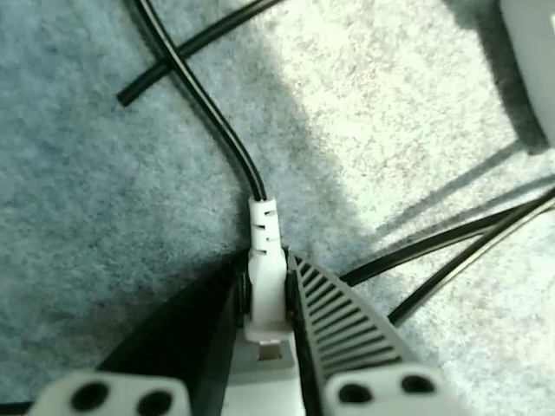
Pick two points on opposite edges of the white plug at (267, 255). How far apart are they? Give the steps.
Actual span ≈ 4.6 cm
Opposite edges: (267, 200), (267, 341)
Apparent span = 341 − 200 = 141 px
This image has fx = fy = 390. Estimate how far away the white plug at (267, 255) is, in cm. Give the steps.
Distance from the camera = focal length × actual span ÷ apparent span = 390 × 4.6 ÷ 141 = 12.7 cm
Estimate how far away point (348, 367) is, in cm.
8.1
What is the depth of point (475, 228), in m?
0.127
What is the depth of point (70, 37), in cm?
10.0
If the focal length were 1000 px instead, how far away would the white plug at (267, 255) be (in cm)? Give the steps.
Distance from the camera = focal length × actual span ÷ apparent span = 1000 × 4.6 ÷ 141 = 32.6 cm
